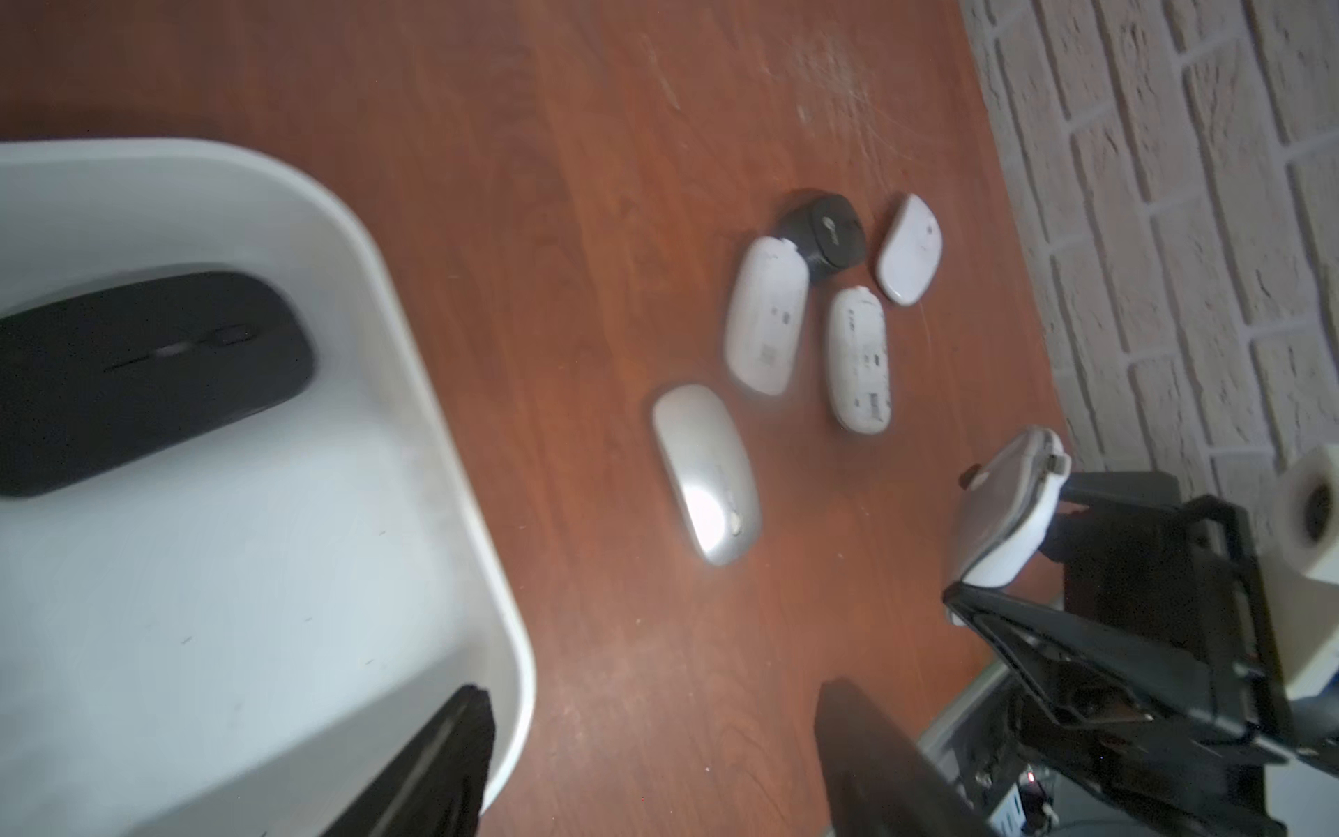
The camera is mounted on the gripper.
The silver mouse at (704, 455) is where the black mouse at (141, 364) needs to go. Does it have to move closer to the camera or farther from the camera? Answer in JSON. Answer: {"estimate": "farther"}
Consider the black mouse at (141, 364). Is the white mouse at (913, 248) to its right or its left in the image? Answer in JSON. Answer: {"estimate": "right"}
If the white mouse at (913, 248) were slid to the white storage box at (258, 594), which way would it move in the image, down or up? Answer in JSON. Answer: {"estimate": "down"}
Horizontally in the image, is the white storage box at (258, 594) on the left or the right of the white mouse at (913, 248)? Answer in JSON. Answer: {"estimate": "left"}
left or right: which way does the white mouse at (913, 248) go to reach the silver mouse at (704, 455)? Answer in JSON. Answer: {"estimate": "left"}
